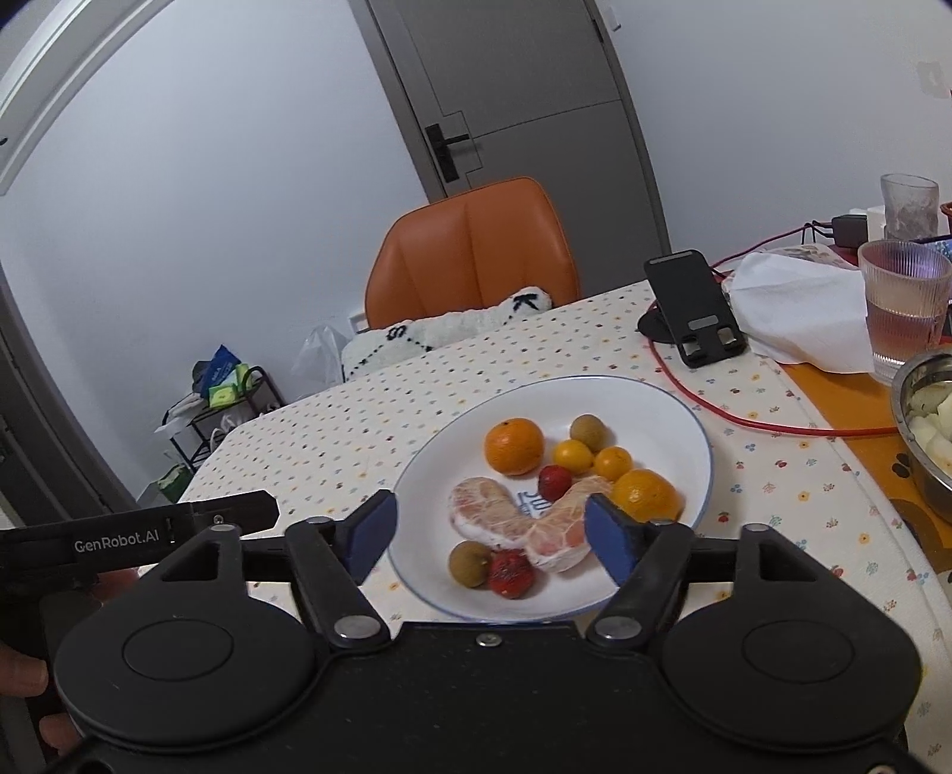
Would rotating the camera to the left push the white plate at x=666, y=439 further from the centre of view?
Yes
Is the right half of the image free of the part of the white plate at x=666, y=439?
No
